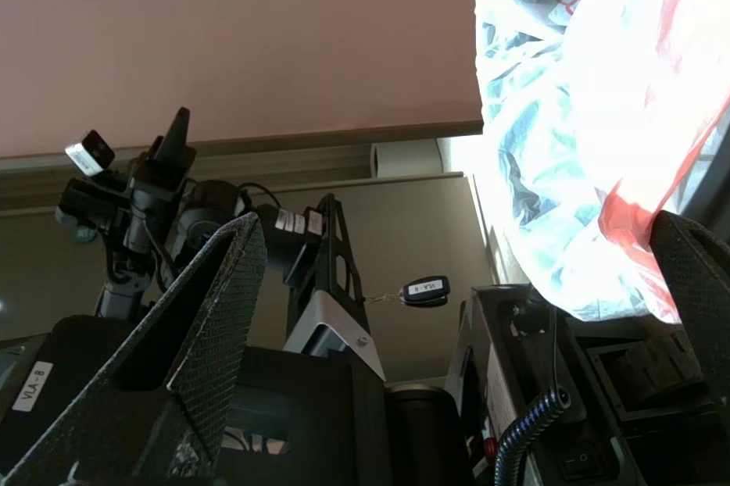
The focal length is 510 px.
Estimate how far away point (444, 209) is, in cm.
145.6
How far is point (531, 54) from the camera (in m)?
0.29
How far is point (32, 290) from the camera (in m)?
1.33
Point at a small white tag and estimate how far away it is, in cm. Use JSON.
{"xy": [32, 387], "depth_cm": 33.7}
